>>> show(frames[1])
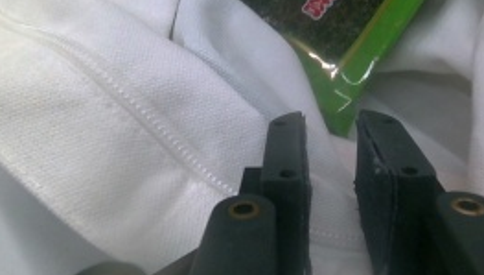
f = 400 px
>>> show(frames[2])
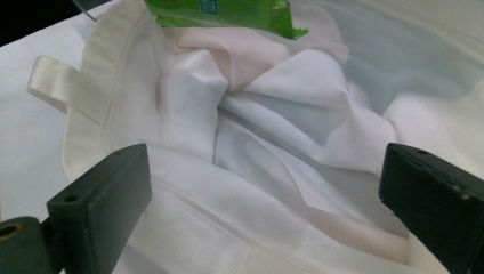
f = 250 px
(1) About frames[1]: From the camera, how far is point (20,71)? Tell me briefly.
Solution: Close to 10.2 cm.
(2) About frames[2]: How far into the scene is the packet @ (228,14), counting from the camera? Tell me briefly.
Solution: About 13.0 cm.
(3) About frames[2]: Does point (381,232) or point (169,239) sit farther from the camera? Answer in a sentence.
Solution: Point (381,232) is the farther one.
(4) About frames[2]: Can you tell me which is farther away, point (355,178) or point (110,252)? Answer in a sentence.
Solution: My answer is point (355,178).
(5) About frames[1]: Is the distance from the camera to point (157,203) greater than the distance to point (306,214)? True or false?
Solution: true
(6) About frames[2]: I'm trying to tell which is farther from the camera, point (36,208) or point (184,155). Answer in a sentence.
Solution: Point (36,208) is further.
